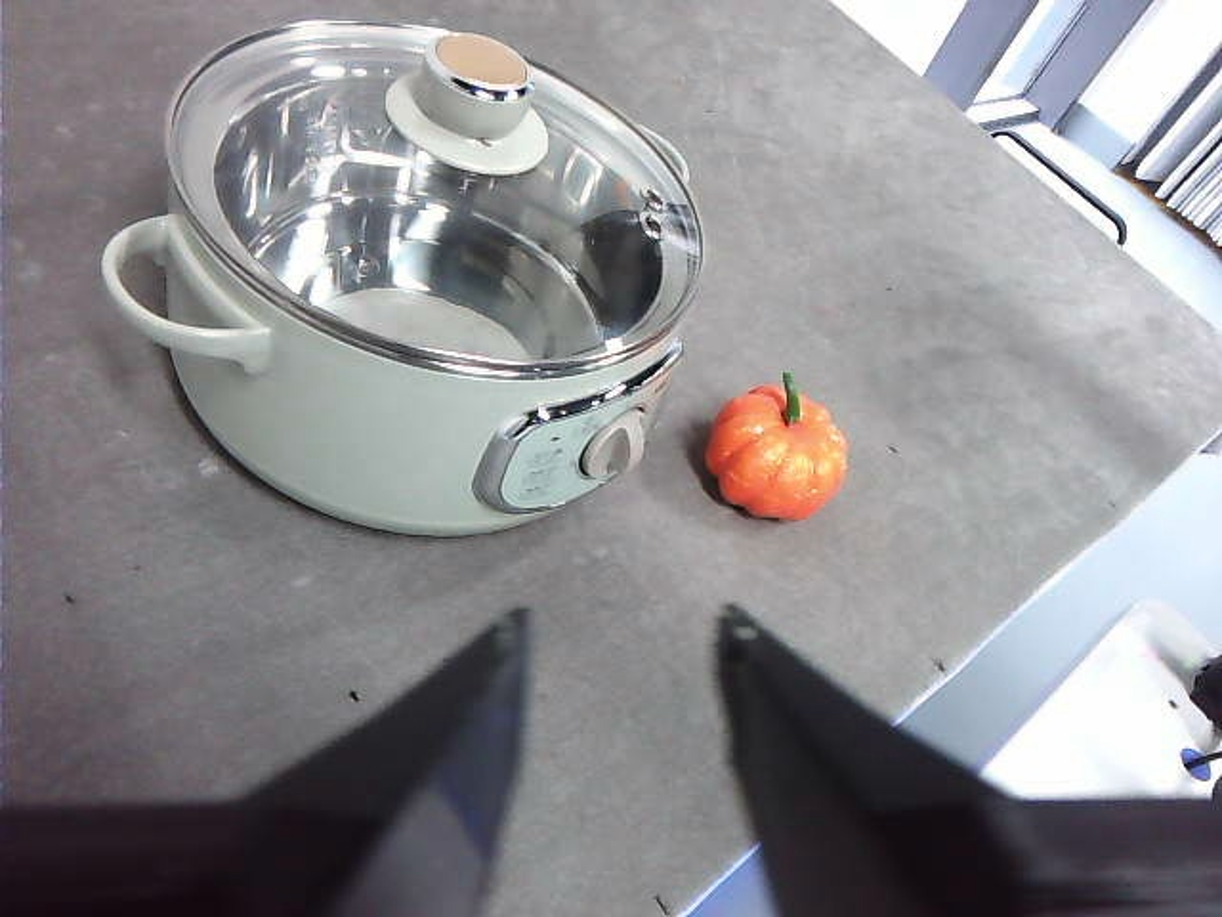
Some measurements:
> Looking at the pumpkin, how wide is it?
0.081 m
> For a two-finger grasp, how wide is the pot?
0.224 m
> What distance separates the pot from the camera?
0.358 m
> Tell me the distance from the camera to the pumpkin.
0.482 m
